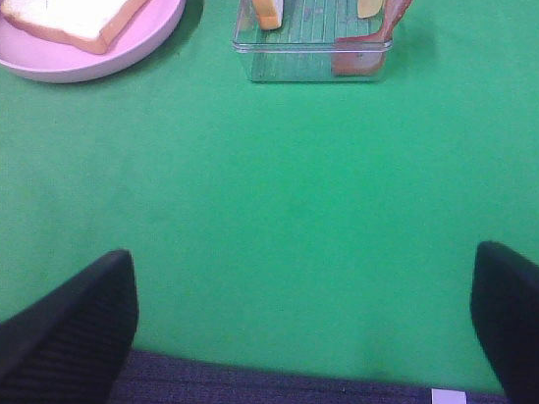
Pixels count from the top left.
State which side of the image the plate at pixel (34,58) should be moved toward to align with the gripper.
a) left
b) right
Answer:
b
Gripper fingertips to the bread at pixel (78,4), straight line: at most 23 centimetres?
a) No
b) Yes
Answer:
a
